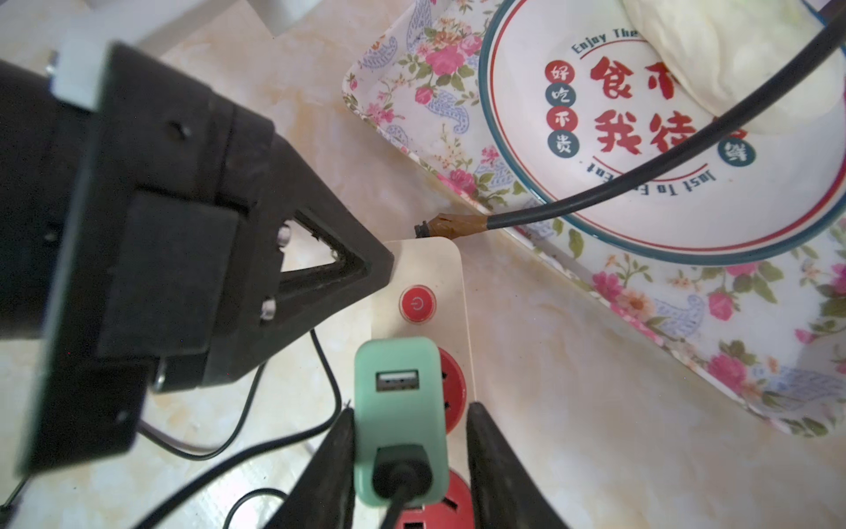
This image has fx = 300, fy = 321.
Hey, can you tell whether the gripper is left or right of the printed plate at pixel column 664, row 137 in this picture? Left.
If the green adapter at pixel column 400, row 412 is your reference, is the printed plate at pixel column 664, row 137 up or down in this image? Up.
Is the green adapter at pixel column 400, row 412 a place that the floral tray at pixel column 412, row 91 reaches by moving closer to the camera or farther from the camera? Closer.
Within the camera frame, is the green adapter at pixel column 400, row 412 situated up or down from the floral tray at pixel column 412, row 91? Down.
Would getting the green adapter at pixel column 400, row 412 to the printed plate at pixel column 664, row 137 involve moving it closer to the camera or farther from the camera? Farther.
